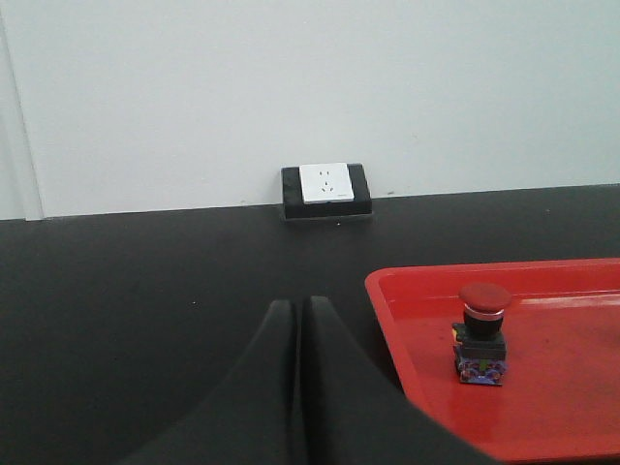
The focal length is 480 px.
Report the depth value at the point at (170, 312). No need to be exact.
Its depth is about 52 cm.
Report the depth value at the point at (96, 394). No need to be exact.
I'd say 40 cm.
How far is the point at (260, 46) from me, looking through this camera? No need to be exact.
Maybe 79 cm.
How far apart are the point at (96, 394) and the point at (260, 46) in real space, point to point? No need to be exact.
I'd say 59 cm.
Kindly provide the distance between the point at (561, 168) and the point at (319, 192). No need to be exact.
Approximately 48 cm.
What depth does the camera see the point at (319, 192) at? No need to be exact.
Approximately 81 cm.
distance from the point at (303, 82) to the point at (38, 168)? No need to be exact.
My estimate is 48 cm.
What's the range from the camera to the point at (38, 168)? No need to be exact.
About 83 cm from the camera.
